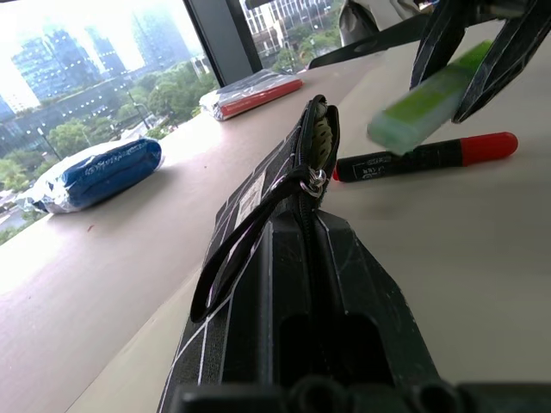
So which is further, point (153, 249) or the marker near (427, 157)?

Point (153, 249).

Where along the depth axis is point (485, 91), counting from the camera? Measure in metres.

0.186 m.

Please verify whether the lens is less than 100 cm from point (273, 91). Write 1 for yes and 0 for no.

1

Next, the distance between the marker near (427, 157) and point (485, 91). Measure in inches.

2.2 in.

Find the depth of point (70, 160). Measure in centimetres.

45.4 cm.

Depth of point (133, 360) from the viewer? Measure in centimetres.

18.6 cm.

